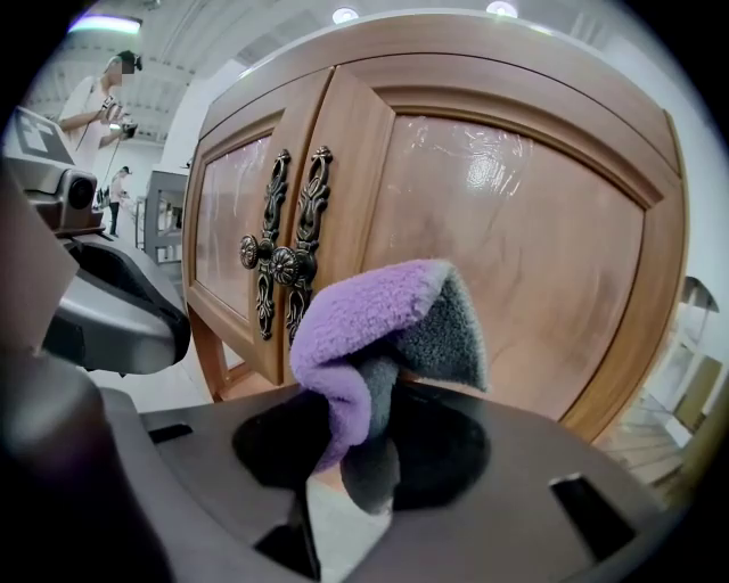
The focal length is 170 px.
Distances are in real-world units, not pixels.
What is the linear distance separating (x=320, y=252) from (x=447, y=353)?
0.087 meters

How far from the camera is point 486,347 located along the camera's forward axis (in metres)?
0.079

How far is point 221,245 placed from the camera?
0.157m

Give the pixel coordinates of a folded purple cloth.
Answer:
[370,325]

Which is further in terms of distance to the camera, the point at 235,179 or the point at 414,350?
the point at 235,179

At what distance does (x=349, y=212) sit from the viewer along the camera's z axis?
8.7 centimetres

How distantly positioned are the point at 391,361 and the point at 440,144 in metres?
0.116

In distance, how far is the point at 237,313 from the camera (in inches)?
6.31

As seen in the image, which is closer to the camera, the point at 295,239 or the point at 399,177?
the point at 399,177

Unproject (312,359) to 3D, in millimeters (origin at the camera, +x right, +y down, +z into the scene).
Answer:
(-22, 27, 67)

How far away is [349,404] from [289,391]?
28 millimetres

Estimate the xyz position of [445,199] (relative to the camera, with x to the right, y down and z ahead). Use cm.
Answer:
(3.9, -4.6, 7.3)

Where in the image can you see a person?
(97,96)

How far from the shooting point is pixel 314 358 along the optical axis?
0.067 m

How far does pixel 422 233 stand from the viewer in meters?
0.081

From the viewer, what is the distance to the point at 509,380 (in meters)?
0.075

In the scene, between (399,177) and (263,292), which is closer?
(399,177)

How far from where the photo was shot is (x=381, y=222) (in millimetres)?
87

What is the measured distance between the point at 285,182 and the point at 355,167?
50mm
